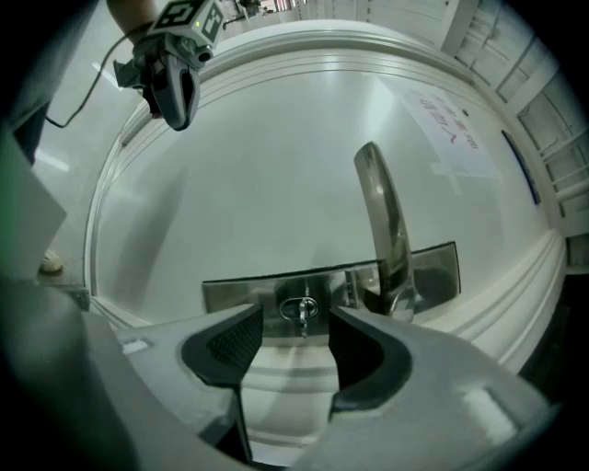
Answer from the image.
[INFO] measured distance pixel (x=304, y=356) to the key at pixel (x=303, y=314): 1.8 in.
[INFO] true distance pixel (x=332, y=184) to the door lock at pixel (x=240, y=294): 6.8 in.
